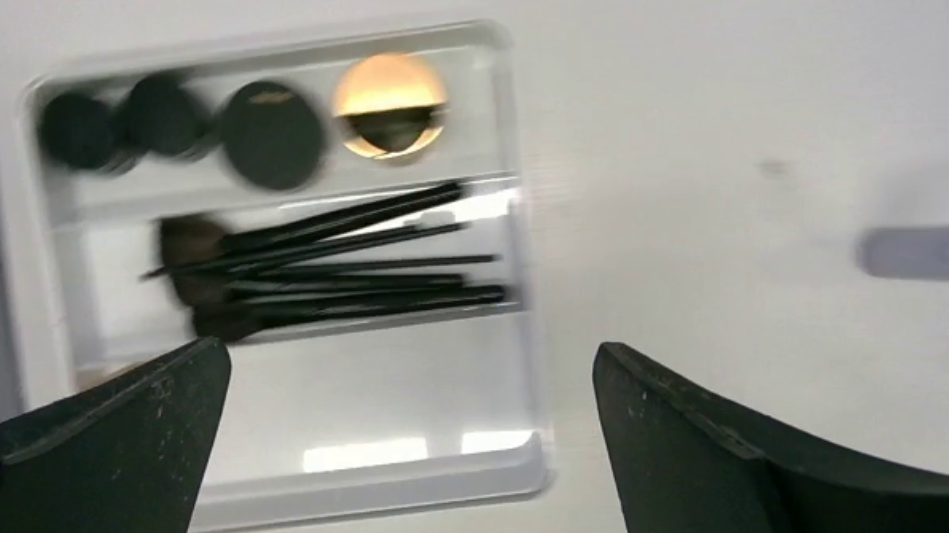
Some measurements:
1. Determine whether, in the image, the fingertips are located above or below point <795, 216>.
below
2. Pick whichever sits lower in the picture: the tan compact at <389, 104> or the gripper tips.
the gripper tips
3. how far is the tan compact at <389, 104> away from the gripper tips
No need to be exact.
208 mm
